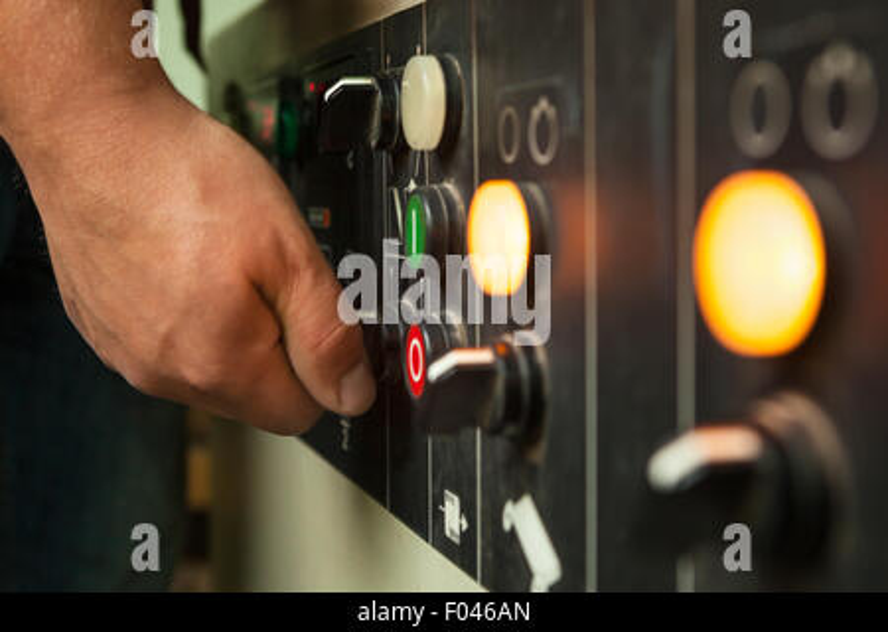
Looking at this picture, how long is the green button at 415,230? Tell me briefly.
Maybe 0.020 m.
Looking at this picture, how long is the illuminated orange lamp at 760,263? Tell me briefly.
Maybe 0.032 m.
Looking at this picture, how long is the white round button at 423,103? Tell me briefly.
Maybe 0.026 m.
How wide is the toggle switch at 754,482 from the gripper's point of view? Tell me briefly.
Approximately 0.034 m.
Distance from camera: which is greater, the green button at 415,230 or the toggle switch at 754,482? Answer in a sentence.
The green button is more distant.
